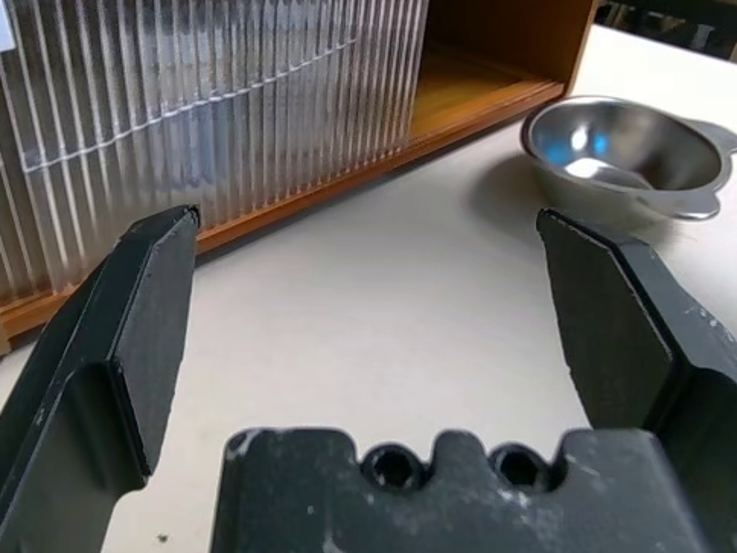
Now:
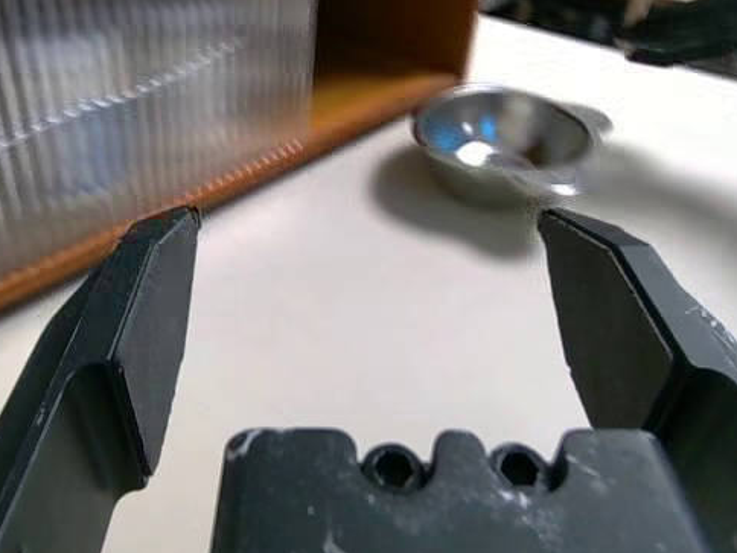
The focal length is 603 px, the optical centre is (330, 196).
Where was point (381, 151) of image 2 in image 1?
[488, 159]
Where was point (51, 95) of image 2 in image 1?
[167, 87]
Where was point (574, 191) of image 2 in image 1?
[702, 214]
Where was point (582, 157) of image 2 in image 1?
[709, 179]
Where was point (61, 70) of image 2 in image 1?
[179, 64]
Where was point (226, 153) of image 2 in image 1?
[328, 153]
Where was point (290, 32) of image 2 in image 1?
[401, 31]
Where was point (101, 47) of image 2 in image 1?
[218, 41]
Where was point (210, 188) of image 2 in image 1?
[310, 188]
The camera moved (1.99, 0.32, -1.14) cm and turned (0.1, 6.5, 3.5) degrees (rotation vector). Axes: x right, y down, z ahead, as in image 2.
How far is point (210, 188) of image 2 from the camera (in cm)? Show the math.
In image 1: (310, 188)
Lens distortion: small
Corrected for the turn = (310, 188) rotated by (-0.1, -6.5, -3.5) degrees = (241, 192)
Shift in x = 241 − 210 = 31 px
Pixels from centre = 241 − 330 = -89 px
Depth = (focal length × move right − pixels from centre × move ahead) / shift = (603 × 1.99 − (-89) × (-1.14)) / 31 = (1199.97 − 101.46) / 31 = 1098.51 / 31 = 35.4 cm
